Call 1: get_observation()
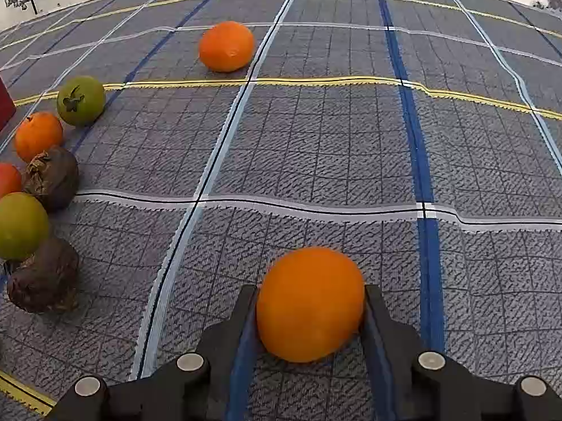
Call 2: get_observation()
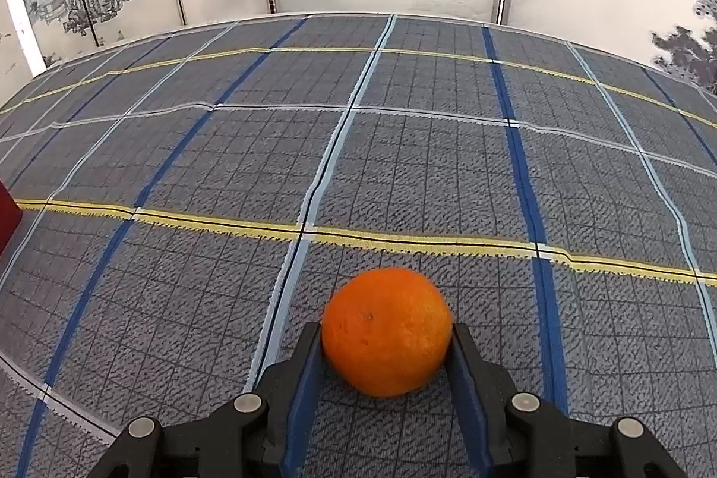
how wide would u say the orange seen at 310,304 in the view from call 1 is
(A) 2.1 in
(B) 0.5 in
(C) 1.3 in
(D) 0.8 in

(C) 1.3 in

